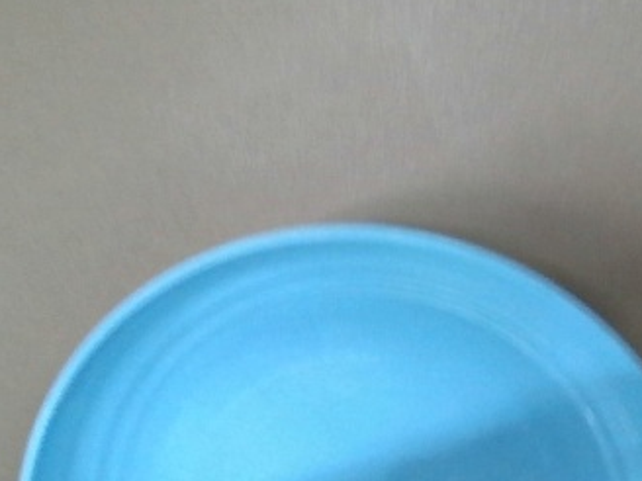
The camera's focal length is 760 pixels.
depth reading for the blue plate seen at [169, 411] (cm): 23
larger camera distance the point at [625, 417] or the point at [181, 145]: point at [181, 145]
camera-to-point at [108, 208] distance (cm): 24
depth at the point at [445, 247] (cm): 19
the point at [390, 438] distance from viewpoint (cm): 22
